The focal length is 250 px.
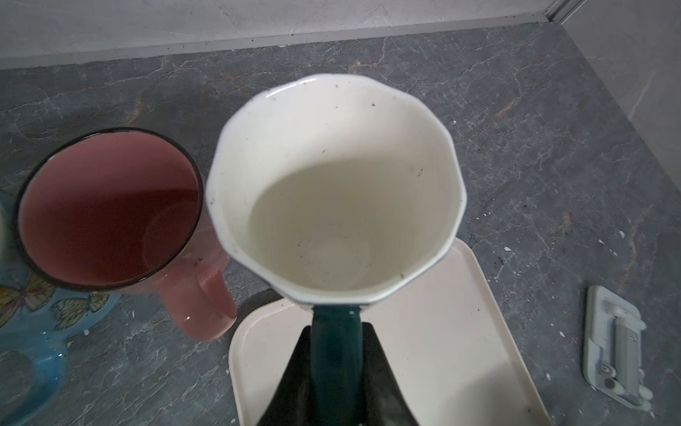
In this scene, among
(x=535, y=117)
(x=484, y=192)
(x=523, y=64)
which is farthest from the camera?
(x=523, y=64)

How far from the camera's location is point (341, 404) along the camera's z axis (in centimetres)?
6.5

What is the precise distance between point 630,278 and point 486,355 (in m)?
0.261

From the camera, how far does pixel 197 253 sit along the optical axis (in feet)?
0.489

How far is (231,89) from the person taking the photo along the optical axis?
29.9cm

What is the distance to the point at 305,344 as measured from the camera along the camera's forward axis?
0.251ft

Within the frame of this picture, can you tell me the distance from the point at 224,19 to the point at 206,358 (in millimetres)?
364

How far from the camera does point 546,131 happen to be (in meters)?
0.401

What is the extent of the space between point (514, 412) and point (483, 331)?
0.072 meters

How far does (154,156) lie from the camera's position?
16.2 centimetres

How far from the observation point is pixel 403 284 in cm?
6.6

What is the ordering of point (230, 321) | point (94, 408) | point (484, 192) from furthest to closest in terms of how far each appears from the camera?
point (484, 192) > point (94, 408) > point (230, 321)

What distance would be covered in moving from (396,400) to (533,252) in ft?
1.185

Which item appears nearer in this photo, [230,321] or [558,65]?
[230,321]

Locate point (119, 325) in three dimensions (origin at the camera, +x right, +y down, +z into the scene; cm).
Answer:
(-18.8, 8.9, 21.8)

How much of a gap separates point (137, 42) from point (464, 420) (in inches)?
20.75

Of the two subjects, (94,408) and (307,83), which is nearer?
(307,83)

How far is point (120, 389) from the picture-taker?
8.17 inches

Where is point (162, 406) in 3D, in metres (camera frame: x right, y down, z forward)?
(-0.143, 0.145, 0.210)

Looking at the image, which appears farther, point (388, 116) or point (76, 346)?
point (76, 346)

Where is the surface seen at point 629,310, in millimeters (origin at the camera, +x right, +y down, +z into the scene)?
(348, 110, 311)

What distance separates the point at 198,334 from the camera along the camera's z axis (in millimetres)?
141

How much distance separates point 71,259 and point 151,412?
144 mm
